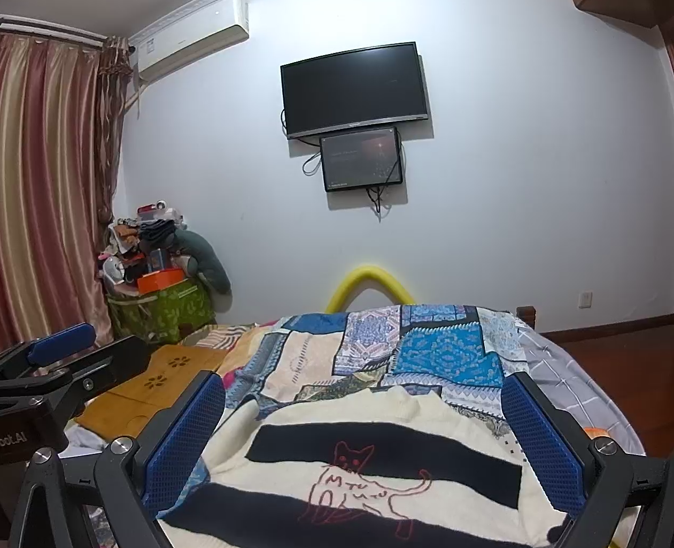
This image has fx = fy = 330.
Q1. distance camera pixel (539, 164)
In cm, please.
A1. 143.2 cm

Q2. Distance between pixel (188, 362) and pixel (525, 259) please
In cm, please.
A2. 164.9 cm

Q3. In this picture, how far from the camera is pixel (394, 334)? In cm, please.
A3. 89.4 cm

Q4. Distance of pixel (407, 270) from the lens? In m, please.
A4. 1.731 m

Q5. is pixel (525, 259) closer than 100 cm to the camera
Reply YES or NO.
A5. NO

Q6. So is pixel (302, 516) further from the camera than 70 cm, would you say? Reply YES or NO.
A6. NO

